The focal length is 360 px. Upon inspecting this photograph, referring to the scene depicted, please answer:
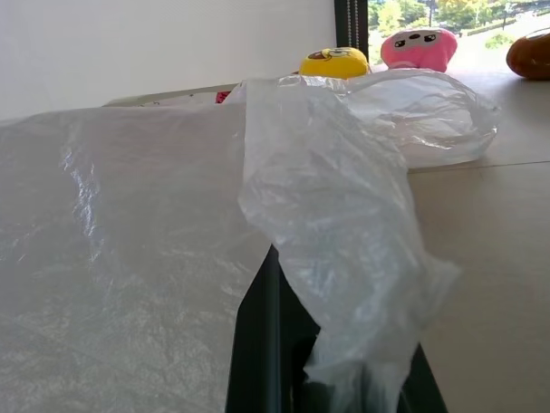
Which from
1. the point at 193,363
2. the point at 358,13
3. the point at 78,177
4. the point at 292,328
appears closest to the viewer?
the point at 292,328

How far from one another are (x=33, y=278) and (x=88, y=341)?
3.5cm

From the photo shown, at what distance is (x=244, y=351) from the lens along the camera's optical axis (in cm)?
6.2

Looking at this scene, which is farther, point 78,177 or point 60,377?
point 78,177

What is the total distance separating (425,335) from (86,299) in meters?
0.10

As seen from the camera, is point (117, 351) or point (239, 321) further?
point (117, 351)

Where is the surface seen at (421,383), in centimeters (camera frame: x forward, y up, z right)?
(6.0, -3.0, 2.5)

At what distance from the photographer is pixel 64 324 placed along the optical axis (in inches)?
4.05

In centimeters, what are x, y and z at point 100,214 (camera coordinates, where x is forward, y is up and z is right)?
(12.8, -0.3, -6.3)

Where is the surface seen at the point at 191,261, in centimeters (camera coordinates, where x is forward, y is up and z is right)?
(10.8, -1.7, -2.5)

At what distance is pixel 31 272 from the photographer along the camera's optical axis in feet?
0.39

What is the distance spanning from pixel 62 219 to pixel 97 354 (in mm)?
58

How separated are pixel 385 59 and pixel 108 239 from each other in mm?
455

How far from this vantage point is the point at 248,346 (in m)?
0.06

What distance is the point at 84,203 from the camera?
0.13 metres

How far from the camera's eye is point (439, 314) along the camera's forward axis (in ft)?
0.38

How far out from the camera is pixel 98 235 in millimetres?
122

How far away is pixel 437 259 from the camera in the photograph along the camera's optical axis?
143 millimetres

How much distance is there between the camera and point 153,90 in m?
0.65

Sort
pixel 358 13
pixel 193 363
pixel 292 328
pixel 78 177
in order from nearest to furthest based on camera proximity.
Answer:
pixel 292 328
pixel 193 363
pixel 78 177
pixel 358 13

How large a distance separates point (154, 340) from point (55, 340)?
0.03 meters

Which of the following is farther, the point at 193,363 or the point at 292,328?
the point at 193,363

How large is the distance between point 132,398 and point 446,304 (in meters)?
0.10
